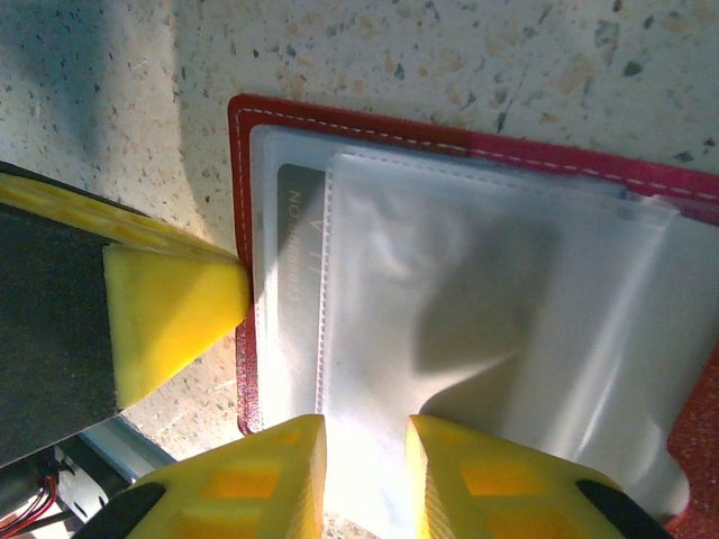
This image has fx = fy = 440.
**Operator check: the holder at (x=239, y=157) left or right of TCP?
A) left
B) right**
A) left

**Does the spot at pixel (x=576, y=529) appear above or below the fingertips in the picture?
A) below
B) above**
A) below

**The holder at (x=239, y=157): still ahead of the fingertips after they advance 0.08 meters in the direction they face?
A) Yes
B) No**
B) No

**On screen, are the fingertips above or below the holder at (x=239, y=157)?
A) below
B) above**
A) below

